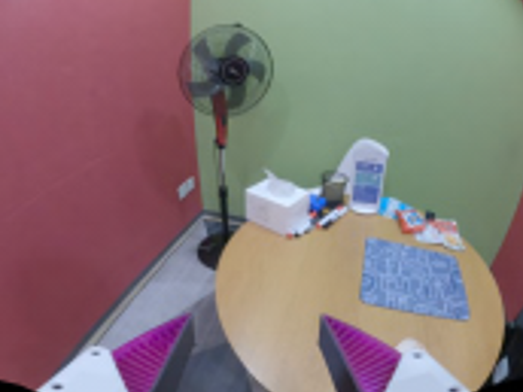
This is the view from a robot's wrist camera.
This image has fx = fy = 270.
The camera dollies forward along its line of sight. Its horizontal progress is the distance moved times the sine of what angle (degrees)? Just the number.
62
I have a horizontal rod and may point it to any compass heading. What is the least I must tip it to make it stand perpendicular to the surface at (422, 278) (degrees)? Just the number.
89
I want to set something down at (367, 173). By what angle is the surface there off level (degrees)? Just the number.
84
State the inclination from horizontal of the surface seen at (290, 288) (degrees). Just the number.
0
